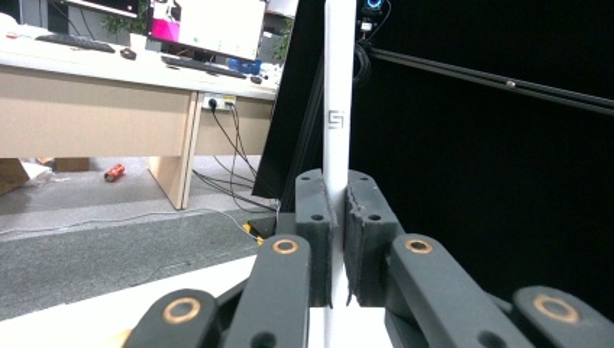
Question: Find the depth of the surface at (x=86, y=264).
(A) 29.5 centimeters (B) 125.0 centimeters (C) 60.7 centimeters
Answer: (B) 125.0 centimeters

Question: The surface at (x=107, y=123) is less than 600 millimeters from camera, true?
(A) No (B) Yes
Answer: (A) No

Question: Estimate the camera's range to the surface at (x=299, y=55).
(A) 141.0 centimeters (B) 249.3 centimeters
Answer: (A) 141.0 centimeters

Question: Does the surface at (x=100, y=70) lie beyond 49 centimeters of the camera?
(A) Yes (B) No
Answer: (A) Yes

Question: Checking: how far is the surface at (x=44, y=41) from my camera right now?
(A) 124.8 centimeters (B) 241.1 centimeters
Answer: (A) 124.8 centimeters

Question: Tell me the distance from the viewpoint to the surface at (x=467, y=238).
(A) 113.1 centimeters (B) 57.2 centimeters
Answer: (A) 113.1 centimeters

